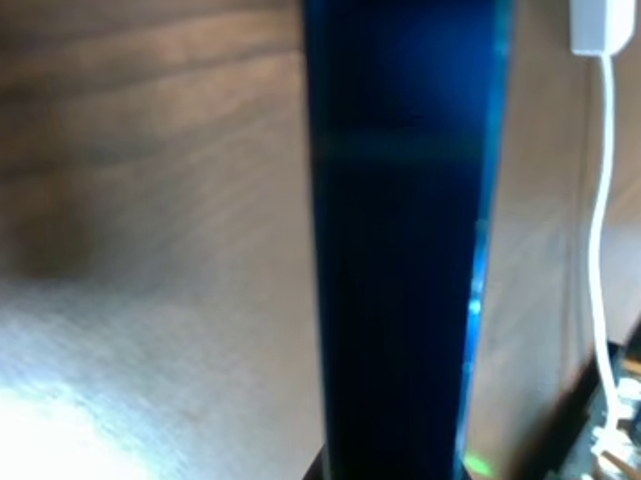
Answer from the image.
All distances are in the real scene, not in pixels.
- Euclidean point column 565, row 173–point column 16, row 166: 362 mm
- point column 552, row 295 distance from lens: 442 mm
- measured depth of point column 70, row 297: 172 mm
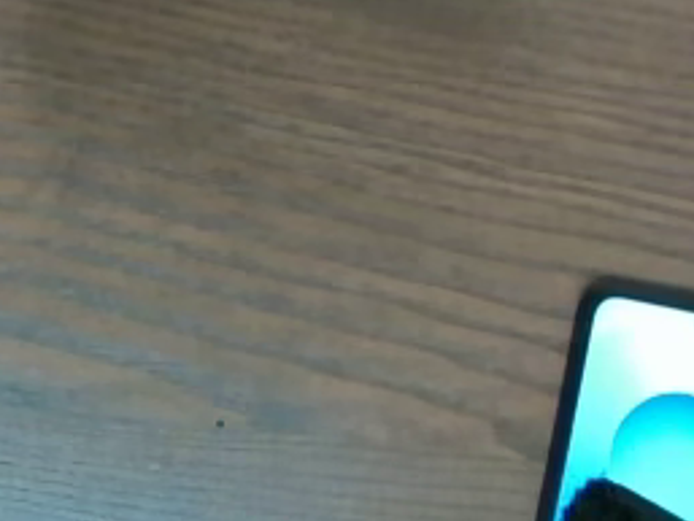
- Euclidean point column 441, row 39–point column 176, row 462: 160 mm
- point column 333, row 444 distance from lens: 286 mm
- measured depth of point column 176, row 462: 272 mm
